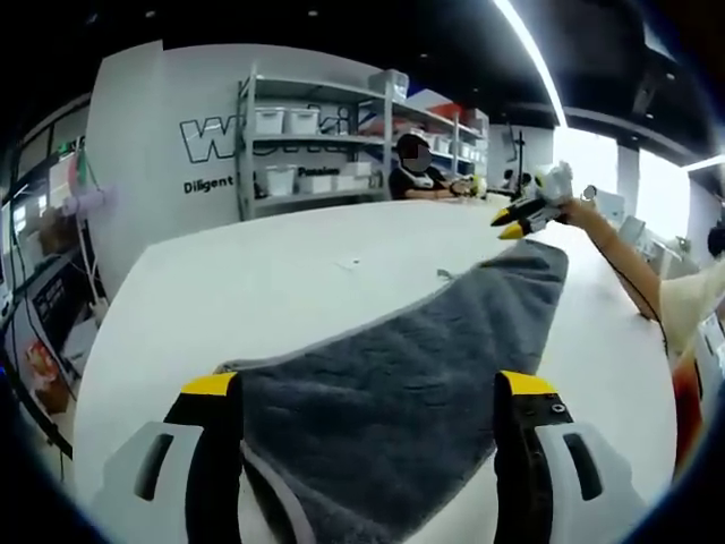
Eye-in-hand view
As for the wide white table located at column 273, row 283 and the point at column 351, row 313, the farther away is the wide white table located at column 273, row 283.
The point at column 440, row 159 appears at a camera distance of 3754 mm.
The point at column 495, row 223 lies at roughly 427 mm from the camera.
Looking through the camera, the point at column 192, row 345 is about 206 mm away.
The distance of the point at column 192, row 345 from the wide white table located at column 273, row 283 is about 164 mm.
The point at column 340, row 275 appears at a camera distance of 376 mm.
